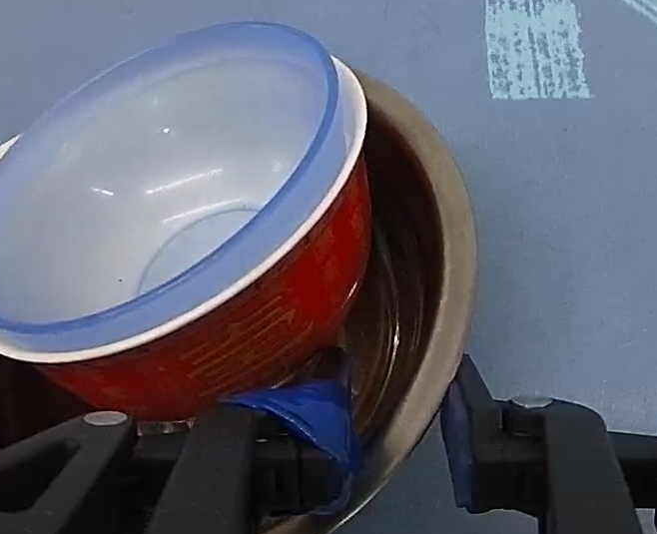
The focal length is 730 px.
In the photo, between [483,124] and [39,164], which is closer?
[39,164]

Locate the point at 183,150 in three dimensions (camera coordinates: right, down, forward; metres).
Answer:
(-0.036, -0.028, 0.179)

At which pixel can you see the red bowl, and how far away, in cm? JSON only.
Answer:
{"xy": [251, 321], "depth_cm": 12.6}

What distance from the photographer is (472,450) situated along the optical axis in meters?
0.10

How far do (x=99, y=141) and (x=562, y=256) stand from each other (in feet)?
0.42

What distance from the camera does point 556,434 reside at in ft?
0.29

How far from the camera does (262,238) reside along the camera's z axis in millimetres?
122

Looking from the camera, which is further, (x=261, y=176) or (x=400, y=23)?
(x=400, y=23)

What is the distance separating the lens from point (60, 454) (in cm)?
8.6

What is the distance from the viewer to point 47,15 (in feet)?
1.21

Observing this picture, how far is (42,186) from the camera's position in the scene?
6.89 inches

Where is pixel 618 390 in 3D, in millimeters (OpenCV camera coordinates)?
(72, 33, 177)

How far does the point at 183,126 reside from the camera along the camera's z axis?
0.18 metres

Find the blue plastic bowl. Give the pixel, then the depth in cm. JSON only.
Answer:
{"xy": [161, 173], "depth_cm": 18.1}

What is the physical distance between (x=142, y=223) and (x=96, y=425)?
97 millimetres

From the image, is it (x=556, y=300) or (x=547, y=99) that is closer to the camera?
(x=556, y=300)

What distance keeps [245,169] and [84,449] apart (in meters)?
0.10

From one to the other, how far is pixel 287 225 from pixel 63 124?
8.8cm

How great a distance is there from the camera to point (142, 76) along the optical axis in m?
0.18
